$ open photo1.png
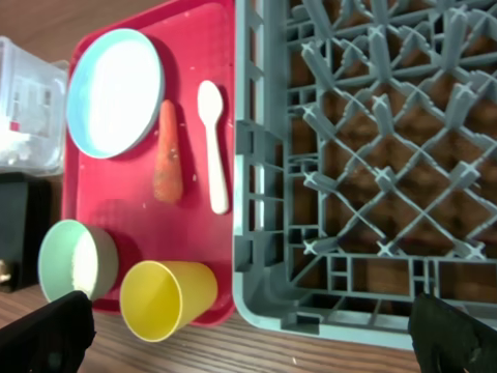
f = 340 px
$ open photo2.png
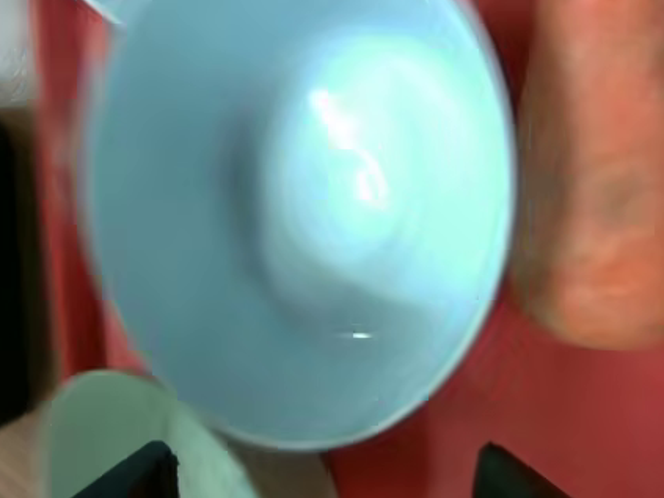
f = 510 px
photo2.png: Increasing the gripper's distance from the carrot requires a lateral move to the left.
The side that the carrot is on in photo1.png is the left.
